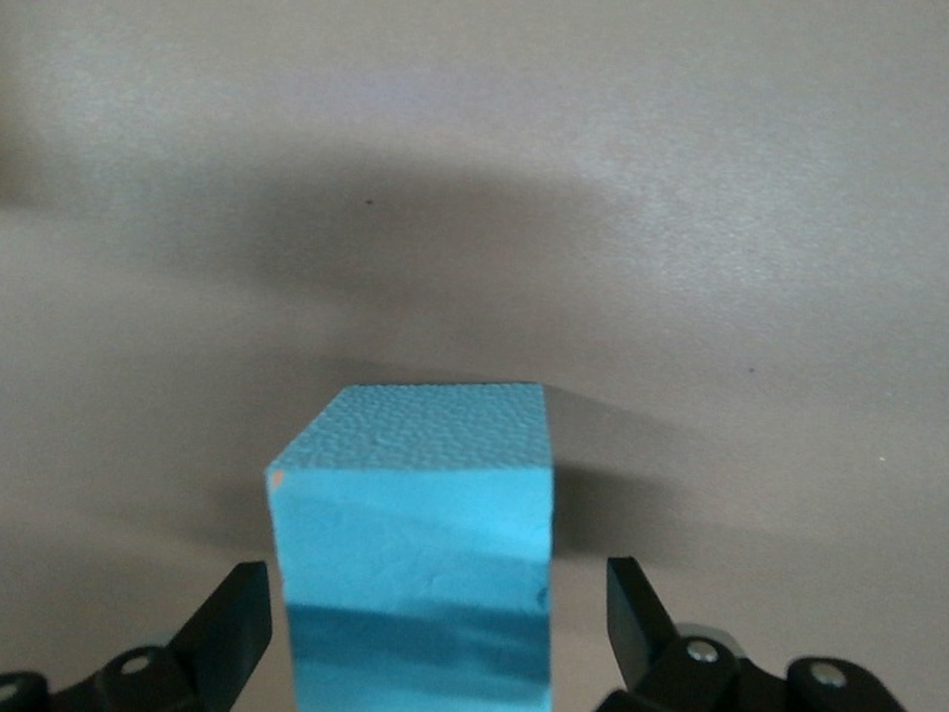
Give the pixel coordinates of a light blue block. column 417, row 542
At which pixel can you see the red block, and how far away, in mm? This photo doesn't show any red block.
